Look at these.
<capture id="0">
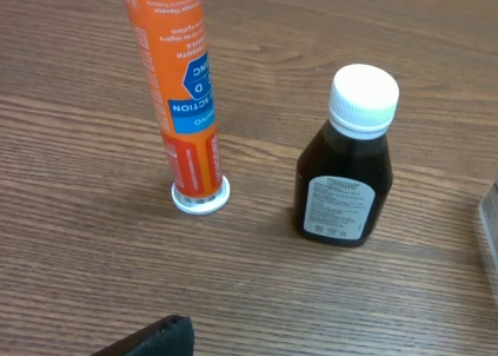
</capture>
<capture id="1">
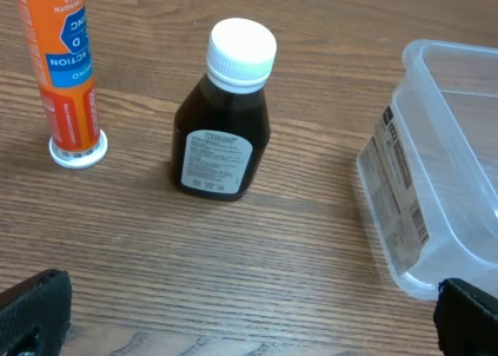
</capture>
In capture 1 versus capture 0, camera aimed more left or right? right
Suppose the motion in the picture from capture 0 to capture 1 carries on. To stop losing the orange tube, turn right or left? left
